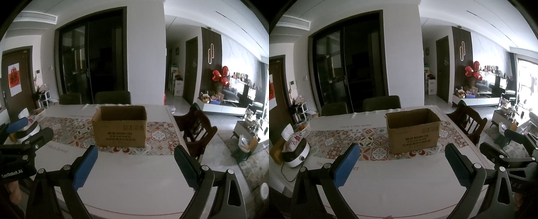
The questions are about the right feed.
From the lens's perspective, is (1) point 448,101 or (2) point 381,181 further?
(1) point 448,101

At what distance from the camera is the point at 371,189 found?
0.295m

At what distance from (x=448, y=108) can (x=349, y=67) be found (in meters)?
2.589

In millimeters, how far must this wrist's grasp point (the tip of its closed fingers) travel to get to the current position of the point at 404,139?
304

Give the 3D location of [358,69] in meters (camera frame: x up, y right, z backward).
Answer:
(0.772, -0.748, -1.548)

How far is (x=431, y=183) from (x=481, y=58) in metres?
3.445

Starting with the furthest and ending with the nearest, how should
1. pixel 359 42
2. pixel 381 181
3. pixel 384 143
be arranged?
pixel 359 42, pixel 384 143, pixel 381 181

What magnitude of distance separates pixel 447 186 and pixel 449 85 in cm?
298.0

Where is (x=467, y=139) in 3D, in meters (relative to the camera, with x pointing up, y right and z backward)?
(-0.139, 0.372, -0.497)

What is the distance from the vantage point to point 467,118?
31.26 inches

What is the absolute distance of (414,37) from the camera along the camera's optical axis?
127.6 centimetres

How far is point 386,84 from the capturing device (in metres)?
1.561

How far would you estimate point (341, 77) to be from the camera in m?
1.533

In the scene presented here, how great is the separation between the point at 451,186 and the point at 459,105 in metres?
0.730

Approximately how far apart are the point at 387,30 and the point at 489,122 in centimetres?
272.8

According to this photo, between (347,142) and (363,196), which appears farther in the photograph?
(347,142)

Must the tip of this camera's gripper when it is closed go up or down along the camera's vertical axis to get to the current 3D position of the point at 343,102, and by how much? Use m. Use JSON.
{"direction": "up", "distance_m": 0.157}

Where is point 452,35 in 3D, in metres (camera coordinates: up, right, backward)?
(2.031, 1.297, -1.859)

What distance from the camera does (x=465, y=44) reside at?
189.9cm

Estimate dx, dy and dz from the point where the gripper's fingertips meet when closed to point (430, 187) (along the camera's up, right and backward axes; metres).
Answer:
(-0.224, 0.103, -0.164)

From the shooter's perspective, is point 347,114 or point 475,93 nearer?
point 347,114

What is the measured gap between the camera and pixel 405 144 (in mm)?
438

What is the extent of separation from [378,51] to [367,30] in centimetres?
48.3

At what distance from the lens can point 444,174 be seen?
0.332 metres

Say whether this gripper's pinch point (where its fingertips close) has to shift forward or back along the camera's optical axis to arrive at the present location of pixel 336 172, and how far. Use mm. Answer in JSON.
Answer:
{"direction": "back", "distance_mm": 72}

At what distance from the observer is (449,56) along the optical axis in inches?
91.90

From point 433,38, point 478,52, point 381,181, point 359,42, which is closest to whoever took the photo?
point 381,181
